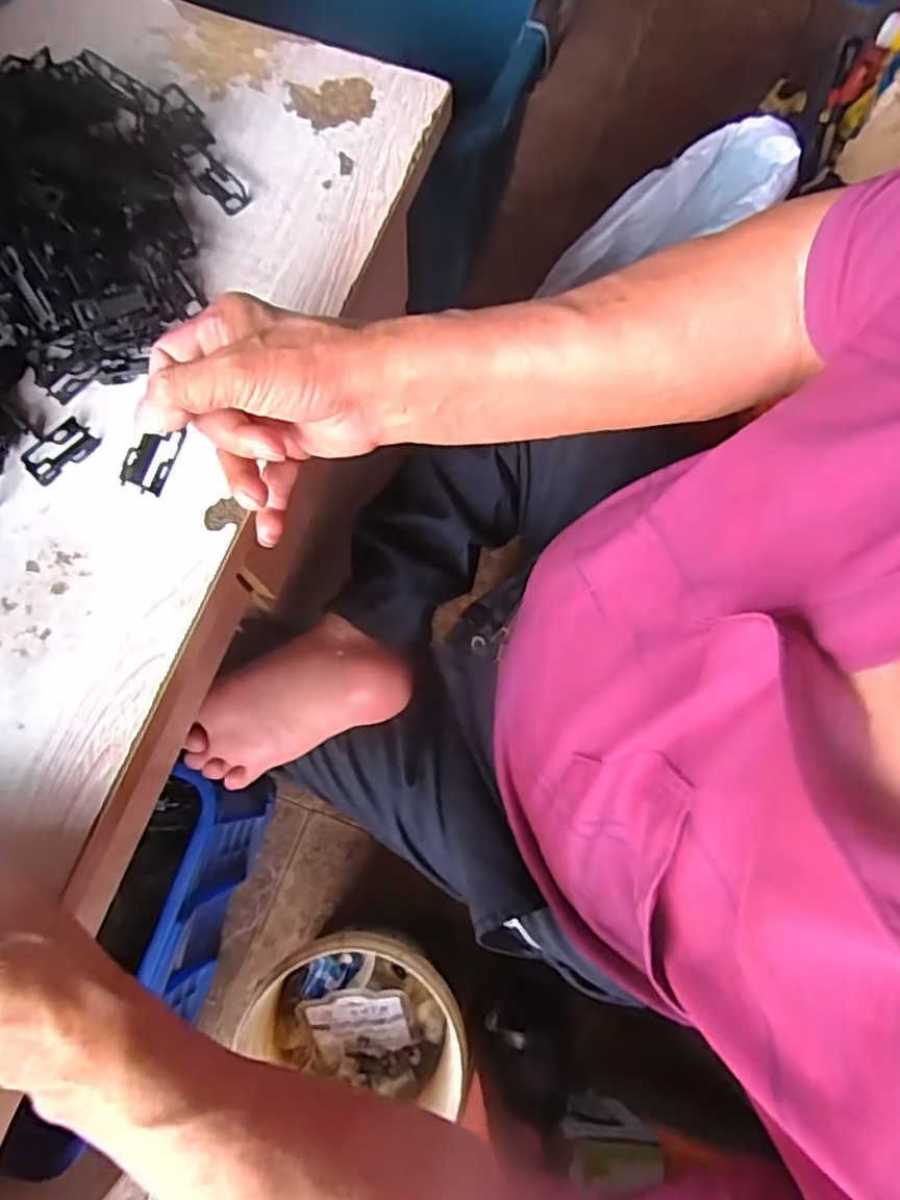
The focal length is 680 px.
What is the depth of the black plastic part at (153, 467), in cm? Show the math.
Opposite edges: (184, 429), (154, 496)
True size ≈ 3.6 cm
Apparent size = sqrt((184 - 154)^2 + (496 - 429)^2) = 73 px
Distance from the camera = focal length * true size / apparent size = 680 * 3.6 / 73 = 33.5 cm
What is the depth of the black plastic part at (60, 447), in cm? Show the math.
Opposite edges: (27, 472), (88, 429)
True size ≈ 4.2 cm
Apparent size = sqrt((88 - 27)^2 + (472 - 429)^2) = 75 px
Distance from the camera = focal length * true size / apparent size = 680 * 4.2 / 75 = 38.1 cm
